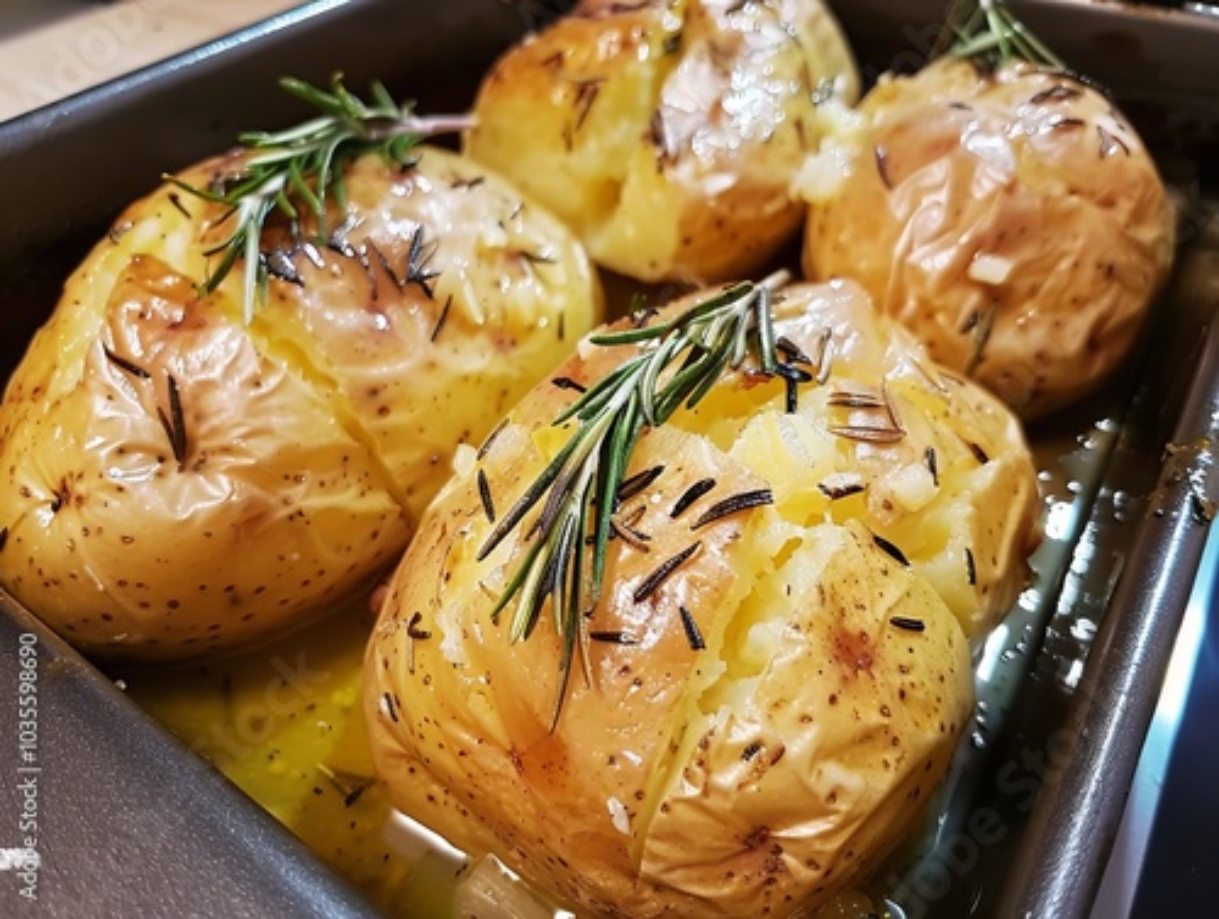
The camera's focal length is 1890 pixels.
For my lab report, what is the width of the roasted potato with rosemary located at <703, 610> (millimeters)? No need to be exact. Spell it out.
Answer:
Seventy-seven millimetres.
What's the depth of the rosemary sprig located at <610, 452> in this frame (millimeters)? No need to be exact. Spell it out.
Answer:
Two hundred fifty-three millimetres.
